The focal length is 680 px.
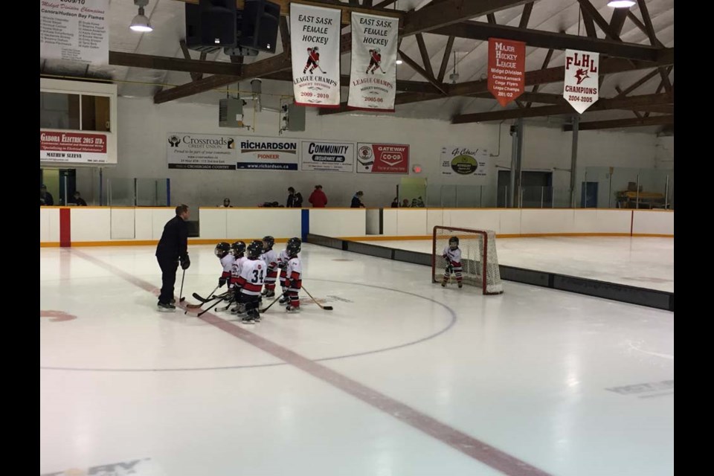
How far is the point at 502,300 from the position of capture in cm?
1014

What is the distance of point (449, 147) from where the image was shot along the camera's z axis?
25.7m

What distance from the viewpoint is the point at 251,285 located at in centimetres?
803

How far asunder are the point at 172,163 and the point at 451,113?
10.5 metres

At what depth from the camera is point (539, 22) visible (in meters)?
17.8

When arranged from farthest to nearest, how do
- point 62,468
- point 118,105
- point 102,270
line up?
point 118,105
point 102,270
point 62,468

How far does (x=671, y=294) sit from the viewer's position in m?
9.26

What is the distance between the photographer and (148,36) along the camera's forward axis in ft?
54.5

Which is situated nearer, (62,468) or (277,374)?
(62,468)

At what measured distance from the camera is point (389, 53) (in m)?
10.6

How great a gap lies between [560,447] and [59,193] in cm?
1785

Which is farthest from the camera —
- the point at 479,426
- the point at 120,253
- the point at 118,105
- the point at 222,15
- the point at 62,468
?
the point at 118,105

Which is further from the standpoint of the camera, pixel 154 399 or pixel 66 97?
pixel 66 97

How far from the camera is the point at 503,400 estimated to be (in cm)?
523

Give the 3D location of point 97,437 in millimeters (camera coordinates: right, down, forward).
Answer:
(-1618, 1247, 4273)

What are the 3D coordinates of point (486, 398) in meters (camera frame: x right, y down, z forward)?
(0.99, 1.23, 5.27)

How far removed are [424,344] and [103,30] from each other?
588cm

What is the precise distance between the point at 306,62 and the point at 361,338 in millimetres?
4442

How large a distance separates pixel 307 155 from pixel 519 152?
26.5 ft

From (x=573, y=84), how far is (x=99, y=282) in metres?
8.83

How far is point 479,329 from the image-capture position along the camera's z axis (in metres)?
8.02

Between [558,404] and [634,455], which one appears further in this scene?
[558,404]

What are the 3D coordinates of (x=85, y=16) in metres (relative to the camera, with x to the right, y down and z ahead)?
(-3.52, -2.87, 8.87)
